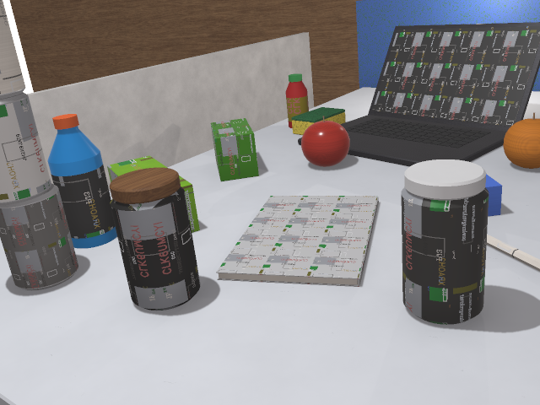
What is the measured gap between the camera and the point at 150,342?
1.680 feet

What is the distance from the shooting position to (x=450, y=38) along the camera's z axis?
1.114 meters

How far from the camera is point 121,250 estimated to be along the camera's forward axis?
0.548 meters

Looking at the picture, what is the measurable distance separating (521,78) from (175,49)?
146.89 inches

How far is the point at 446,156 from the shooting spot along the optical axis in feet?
2.930

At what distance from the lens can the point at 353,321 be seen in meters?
0.509

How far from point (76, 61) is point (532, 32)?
469.0 cm

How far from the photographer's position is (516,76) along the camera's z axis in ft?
3.276

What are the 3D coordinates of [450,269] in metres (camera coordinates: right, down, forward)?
(0.154, 0.057, 0.463)

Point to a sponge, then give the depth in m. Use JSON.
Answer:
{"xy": [315, 116], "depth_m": 1.153}

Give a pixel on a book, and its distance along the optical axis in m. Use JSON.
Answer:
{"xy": [305, 241], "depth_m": 0.655}

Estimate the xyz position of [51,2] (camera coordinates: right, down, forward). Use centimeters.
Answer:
(-195.1, -179.3, 486.9)

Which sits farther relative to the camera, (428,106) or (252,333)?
(428,106)

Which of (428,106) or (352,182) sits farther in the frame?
(428,106)

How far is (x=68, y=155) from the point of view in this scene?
0.685m

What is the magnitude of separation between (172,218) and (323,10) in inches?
134.06

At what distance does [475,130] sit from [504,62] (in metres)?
0.141

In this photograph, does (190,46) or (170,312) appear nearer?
(170,312)

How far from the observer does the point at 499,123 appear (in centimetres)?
100.3
